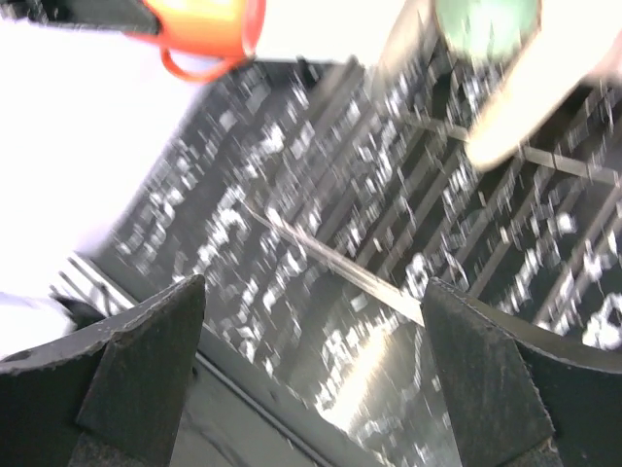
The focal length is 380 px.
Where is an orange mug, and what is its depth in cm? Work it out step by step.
Pixel: (210, 28)
Edges: (146, 41), (258, 41)
Size in the image = 258 - 146 = 112 px
Physical size ~ 8.5 cm
Distance from the camera = focal length * physical size / size in the image = 380 * 8.5 / 112 = 28.8 cm
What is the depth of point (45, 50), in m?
0.574
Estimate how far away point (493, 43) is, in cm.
42.9
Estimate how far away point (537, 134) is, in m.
0.416
